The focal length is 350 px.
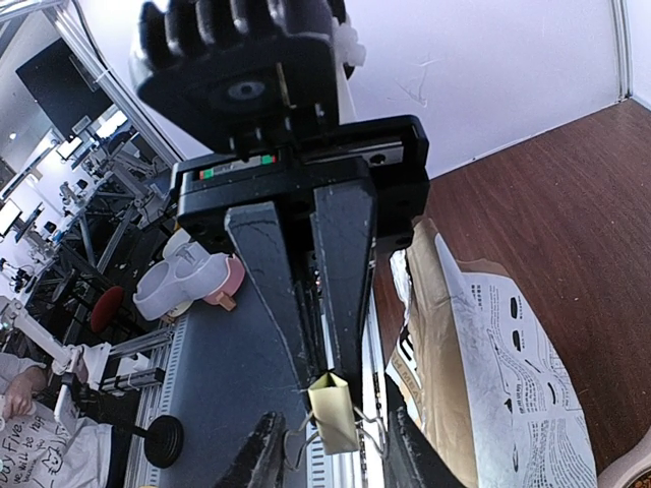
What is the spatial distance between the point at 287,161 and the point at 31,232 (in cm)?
351.7

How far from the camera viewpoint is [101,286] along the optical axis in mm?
2850

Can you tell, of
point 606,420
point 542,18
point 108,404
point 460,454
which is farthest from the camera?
point 108,404

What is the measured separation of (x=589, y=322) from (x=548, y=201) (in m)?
0.230

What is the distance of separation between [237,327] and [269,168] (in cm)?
60.7

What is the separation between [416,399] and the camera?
26.0 cm

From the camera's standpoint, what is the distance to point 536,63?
1.819 feet

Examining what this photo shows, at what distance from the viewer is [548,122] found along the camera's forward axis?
616 millimetres

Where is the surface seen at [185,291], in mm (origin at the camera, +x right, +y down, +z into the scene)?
(-314, 108, 699)

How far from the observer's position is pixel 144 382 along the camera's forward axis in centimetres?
67.0

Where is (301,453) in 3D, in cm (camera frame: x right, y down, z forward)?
(-4.1, 30.3, 42.7)

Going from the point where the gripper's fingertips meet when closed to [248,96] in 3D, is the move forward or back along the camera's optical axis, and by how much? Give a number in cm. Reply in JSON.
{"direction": "back", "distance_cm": 3.2}

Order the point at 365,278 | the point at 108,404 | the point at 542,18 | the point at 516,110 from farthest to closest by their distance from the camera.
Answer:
1. the point at 108,404
2. the point at 516,110
3. the point at 542,18
4. the point at 365,278

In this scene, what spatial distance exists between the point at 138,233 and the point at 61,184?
114.2 cm

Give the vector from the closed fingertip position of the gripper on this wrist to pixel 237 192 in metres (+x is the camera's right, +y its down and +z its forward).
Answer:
(-0.034, -0.071, 0.023)

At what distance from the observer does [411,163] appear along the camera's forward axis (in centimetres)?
13.0

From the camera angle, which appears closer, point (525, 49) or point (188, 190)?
point (188, 190)

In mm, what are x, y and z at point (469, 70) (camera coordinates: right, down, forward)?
(268, -330, 576)

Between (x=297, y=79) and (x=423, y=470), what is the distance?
8.2 cm

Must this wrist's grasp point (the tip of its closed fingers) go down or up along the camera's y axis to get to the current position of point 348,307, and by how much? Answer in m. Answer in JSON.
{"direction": "up", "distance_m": 0.034}

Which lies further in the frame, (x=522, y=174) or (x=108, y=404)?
(x=108, y=404)

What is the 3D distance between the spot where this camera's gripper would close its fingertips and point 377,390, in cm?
39.2

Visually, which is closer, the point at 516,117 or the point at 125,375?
the point at 516,117

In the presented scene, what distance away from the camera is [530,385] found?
0.610 feet

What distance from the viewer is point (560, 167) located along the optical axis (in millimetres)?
529

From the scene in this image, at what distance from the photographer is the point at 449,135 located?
669 millimetres

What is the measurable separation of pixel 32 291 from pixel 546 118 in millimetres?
3444
